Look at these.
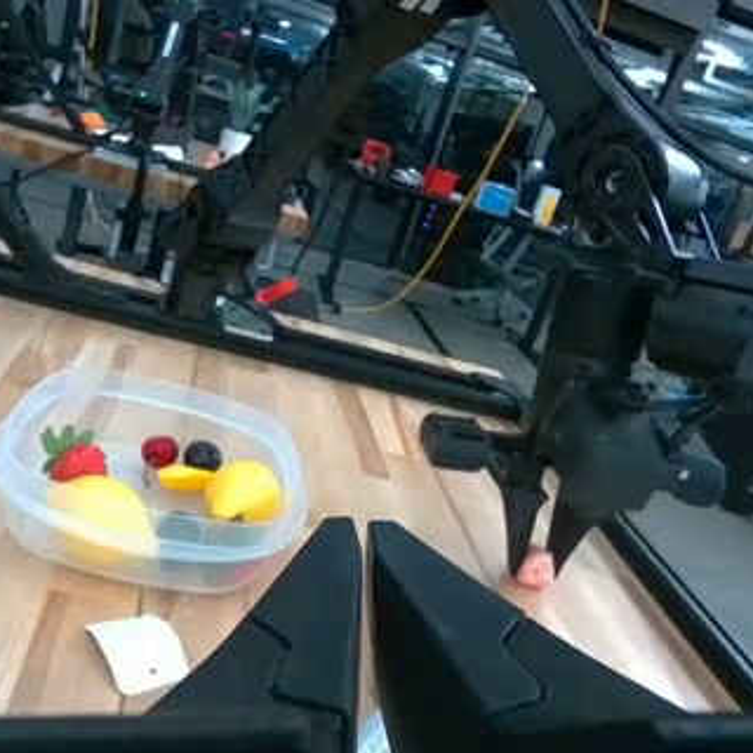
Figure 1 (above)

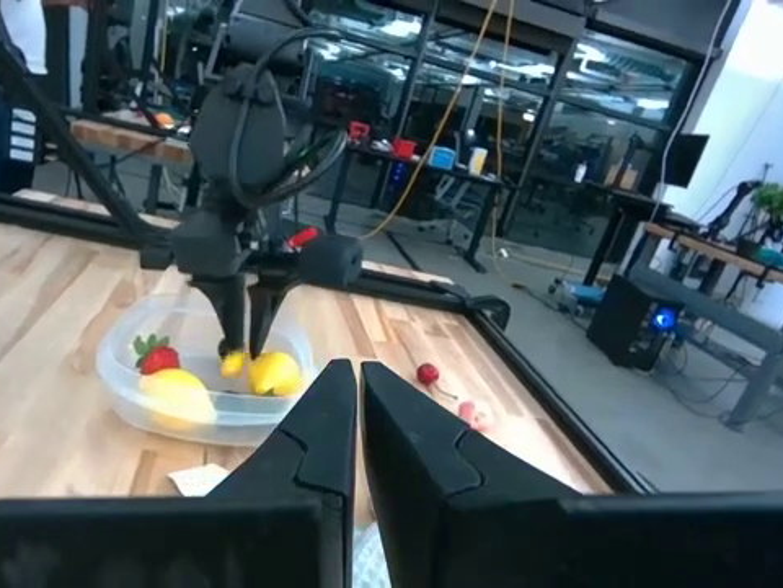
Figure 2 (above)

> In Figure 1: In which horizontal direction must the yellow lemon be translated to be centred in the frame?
Right
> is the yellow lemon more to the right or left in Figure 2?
Left
